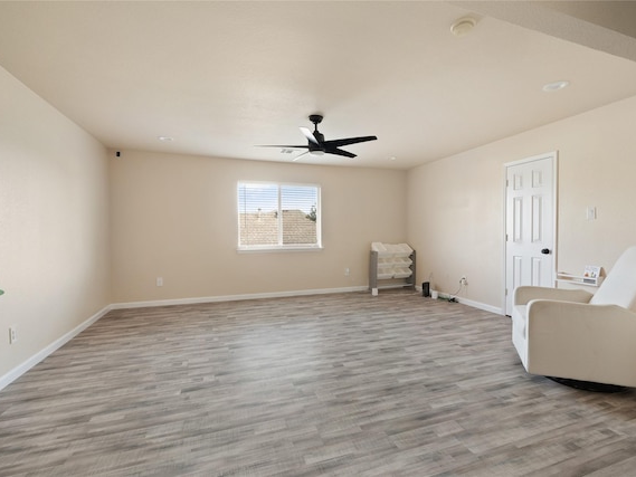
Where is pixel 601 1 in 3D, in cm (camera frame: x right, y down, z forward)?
(129, -108, 141)

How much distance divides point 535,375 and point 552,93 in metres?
2.48

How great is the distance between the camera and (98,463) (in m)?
1.64

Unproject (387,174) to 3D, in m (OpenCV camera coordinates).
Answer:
(1.41, -1.29, 6.38)

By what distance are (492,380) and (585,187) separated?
2433mm

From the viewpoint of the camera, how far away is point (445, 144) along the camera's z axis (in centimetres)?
460

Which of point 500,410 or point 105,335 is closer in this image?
point 500,410

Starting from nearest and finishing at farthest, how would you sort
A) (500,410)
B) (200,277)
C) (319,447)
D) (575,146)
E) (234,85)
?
(319,447) < (500,410) < (234,85) < (575,146) < (200,277)

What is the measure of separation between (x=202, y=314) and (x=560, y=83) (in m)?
4.78

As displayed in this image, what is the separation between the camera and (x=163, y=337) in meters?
3.56

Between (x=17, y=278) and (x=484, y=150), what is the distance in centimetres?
551

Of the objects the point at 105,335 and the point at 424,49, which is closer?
the point at 424,49

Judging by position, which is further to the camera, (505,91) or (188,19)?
(505,91)

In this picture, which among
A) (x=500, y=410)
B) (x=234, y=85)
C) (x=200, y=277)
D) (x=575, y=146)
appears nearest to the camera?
(x=500, y=410)

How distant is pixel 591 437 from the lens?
5.81 ft

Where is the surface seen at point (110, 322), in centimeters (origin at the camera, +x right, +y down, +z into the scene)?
(-271, 110, 421)

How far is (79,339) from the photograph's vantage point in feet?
11.7

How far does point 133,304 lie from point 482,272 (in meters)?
5.36

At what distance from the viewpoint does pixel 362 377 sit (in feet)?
8.37

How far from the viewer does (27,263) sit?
2.76 meters

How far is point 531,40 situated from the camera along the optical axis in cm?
204

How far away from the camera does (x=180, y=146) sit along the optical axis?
467 cm

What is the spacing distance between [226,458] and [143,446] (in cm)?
50
